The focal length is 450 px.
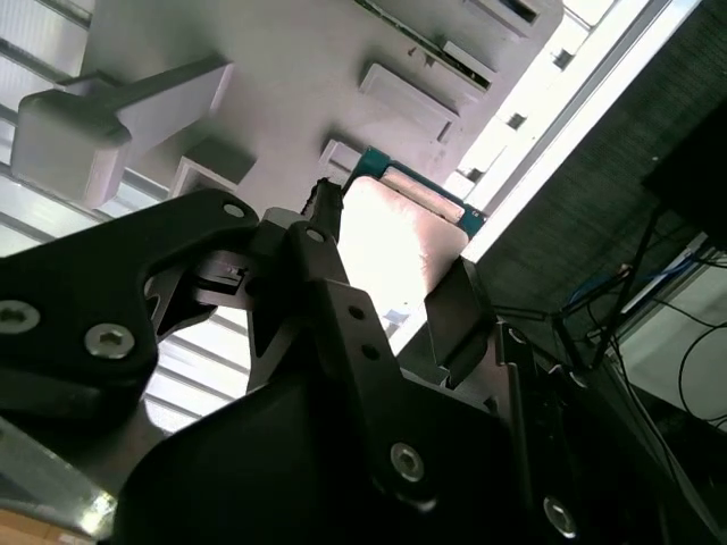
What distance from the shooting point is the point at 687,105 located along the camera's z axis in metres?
1.03

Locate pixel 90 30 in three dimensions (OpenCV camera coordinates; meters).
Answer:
(-0.151, -0.133, 0.247)

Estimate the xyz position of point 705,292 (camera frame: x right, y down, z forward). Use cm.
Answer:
(87.9, 6.0, 113.7)

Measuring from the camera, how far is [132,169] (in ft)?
0.97

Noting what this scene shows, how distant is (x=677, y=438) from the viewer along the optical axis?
5.005ft

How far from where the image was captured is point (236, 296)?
0.11 metres

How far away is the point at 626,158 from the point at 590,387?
119.5 cm

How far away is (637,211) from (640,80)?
33.9cm

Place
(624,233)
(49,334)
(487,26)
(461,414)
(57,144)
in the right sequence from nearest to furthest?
(49,334) < (461,414) < (57,144) < (487,26) < (624,233)

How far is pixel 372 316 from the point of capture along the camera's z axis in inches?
3.60

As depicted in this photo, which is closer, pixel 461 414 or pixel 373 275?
pixel 461 414

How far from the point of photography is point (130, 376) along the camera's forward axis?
0.06 m

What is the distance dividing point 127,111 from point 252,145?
0.402 ft

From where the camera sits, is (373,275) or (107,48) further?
(107,48)

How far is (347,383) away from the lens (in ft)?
0.24

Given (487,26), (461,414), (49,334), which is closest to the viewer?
(49,334)

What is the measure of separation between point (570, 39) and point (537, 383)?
0.720 ft

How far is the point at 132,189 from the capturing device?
0.993 feet

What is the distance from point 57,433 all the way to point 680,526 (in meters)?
0.10

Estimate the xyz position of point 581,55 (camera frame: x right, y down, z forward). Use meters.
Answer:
(0.121, -0.119, 0.247)

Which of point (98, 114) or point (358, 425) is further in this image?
point (98, 114)

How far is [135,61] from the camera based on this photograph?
0.25 metres

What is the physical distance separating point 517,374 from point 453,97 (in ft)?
0.64
